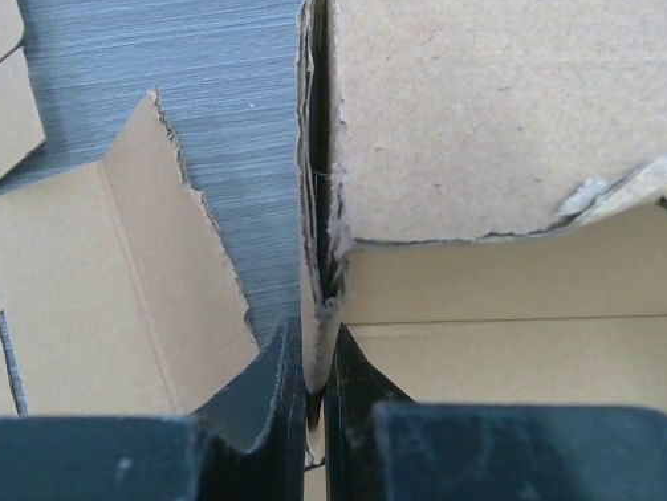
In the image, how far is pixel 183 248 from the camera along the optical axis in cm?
24.1

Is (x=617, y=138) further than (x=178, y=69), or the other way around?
(x=178, y=69)

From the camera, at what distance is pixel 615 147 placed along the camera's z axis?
90mm

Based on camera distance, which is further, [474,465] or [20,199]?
[20,199]

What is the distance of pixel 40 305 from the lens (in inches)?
9.45

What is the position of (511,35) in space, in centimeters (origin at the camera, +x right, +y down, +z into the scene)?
(3.3, -3.9, 9.7)

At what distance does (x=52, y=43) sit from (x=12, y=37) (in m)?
0.02

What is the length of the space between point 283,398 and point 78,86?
0.26 meters

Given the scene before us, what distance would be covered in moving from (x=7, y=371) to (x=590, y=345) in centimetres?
26.8

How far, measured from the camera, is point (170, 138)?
24.8cm

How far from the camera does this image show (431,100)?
0.09m

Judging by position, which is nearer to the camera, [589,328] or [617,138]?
[617,138]

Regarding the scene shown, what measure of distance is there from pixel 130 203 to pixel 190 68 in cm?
9.0

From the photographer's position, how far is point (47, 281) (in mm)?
244

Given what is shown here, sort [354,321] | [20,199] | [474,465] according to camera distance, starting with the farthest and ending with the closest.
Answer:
[20,199] > [354,321] > [474,465]

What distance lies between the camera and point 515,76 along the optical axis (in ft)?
0.31

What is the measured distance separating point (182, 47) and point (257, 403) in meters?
0.27

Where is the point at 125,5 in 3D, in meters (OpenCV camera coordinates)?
(-0.122, -0.144, 0.307)

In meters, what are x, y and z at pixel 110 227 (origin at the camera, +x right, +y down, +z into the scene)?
(-0.110, -0.011, 0.255)

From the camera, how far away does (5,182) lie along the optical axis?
0.26 meters

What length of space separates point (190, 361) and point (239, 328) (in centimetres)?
2.6

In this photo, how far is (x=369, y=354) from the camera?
9.34 inches

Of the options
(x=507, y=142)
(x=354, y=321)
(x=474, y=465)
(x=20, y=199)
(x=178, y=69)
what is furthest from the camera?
(x=178, y=69)
